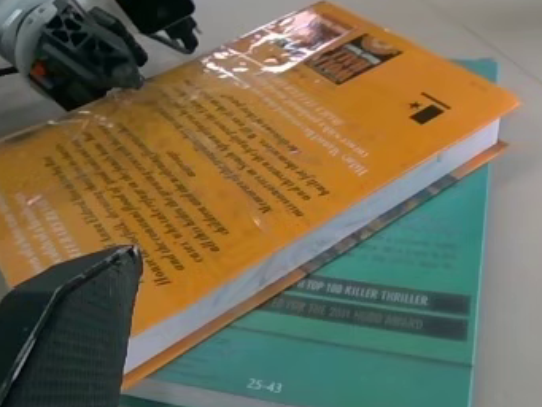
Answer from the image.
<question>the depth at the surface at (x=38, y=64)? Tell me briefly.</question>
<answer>38.1 centimeters from the camera.</answer>
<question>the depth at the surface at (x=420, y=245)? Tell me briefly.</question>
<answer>27.8 centimeters from the camera.</answer>
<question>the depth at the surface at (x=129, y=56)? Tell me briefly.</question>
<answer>39.2 centimeters from the camera.</answer>
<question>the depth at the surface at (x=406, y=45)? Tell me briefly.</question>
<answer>35.0 centimeters from the camera.</answer>
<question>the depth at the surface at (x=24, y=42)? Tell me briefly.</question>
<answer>37.6 centimeters from the camera.</answer>
